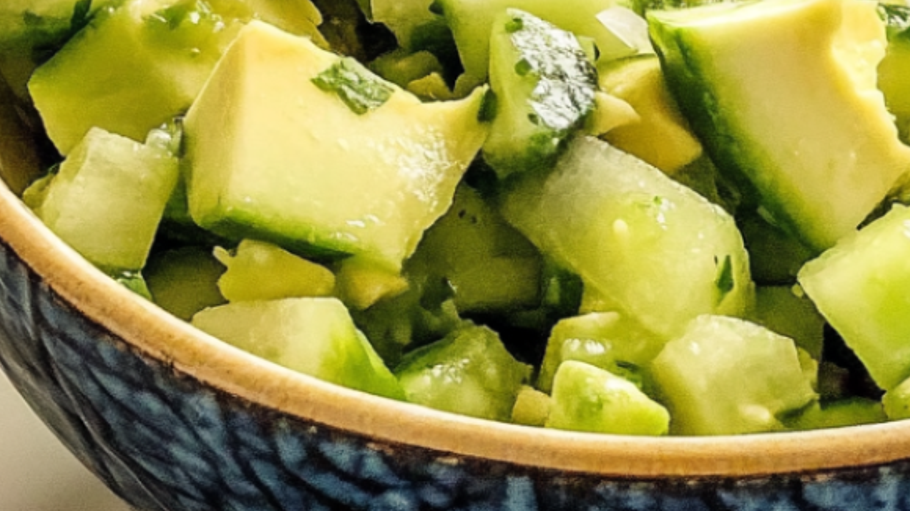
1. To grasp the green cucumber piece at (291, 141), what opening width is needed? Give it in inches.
Roughly 0.7 in.
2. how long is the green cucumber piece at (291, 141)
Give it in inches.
Roughly 1.0 in.
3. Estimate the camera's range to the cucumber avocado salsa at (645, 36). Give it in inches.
Roughly 11.9 in.
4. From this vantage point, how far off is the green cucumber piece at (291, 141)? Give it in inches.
Roughly 11.3 in.
